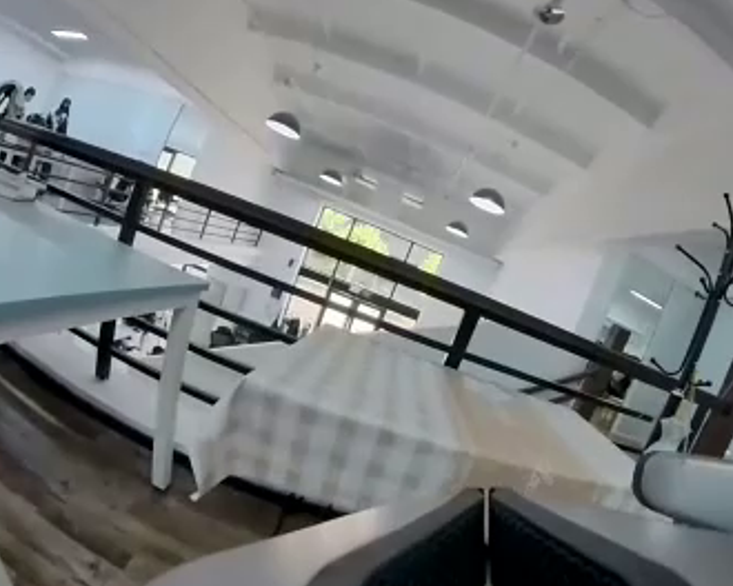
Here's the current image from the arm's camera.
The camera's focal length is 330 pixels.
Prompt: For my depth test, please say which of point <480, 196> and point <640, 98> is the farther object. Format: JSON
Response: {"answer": "point <480, 196>"}

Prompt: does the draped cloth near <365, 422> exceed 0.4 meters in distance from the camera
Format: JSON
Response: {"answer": true}

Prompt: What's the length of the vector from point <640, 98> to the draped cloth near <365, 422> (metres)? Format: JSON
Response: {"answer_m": 4.02}

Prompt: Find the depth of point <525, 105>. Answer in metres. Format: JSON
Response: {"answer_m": 3.64}

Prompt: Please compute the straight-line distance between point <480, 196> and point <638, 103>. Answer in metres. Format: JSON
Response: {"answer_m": 2.17}

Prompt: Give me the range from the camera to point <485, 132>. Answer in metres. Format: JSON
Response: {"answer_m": 4.50}

